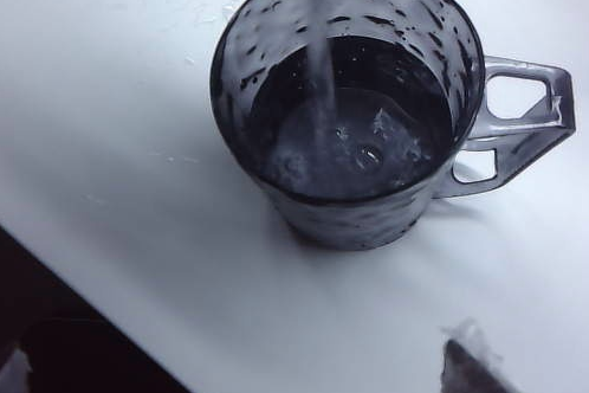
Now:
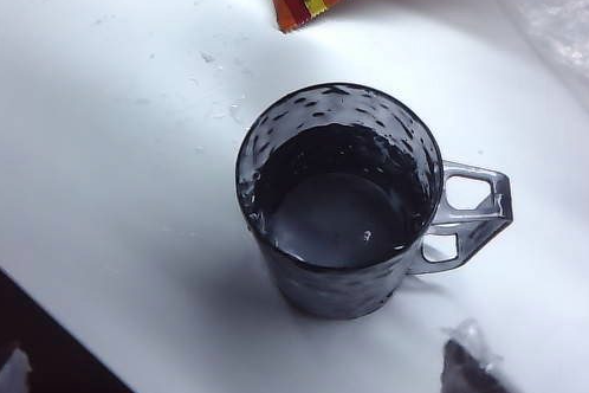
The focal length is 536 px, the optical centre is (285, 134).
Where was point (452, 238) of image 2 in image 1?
[490, 154]
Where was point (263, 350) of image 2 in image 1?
[267, 287]
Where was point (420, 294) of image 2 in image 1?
[450, 219]
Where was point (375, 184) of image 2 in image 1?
[395, 92]
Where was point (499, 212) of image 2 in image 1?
[557, 120]
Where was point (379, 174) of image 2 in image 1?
[400, 81]
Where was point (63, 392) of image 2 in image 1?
[48, 334]
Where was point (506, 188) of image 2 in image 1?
[568, 88]
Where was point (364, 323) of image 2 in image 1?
[384, 254]
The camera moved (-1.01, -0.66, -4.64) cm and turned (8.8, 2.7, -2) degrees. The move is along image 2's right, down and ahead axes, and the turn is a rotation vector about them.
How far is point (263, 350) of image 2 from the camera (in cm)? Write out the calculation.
Match in image 1: (267, 287)
Lens distortion: small
With the camera's turn undone = (267, 287) rotated by (-8.8, -2.7, 2) degrees = (233, 380)
Shift in x = 233 - 263 = -30 px
Pixels from centre = 233 - 285 = -52 px
Depth = (focal length · move right - pixels from centre · move ahead) / shift = (536 · (-1.01) - (-52) · (-4.64)) / (-30) = (-541.36 - 241.28) / (-30) = -782.64 / (-30) = 26.1 cm
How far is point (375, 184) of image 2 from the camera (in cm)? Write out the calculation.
Match in image 1: (395, 92)
Lens distortion: small
With the camera's turn undone = (395, 92) rotated by (-8.8, -2.7, 2) degrees = (369, 178)
Shift in x = 369 - 375 = -6 px, too small to triangulate
Estimated depth ≈ 27.6 cm
